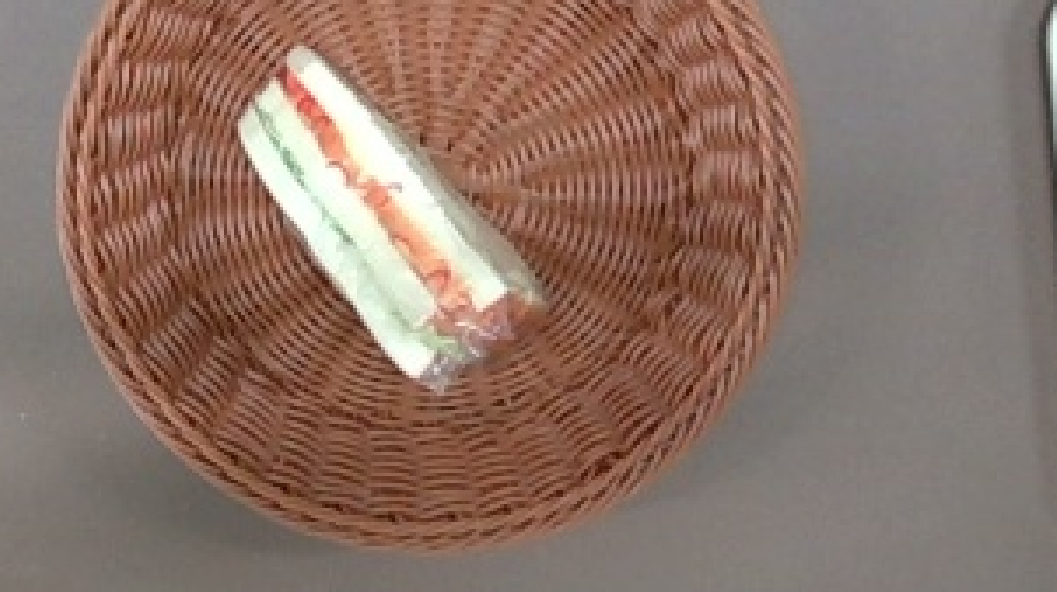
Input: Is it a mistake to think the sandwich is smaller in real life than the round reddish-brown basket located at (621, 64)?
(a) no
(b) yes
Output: a
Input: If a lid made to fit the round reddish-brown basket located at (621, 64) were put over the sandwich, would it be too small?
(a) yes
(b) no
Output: b
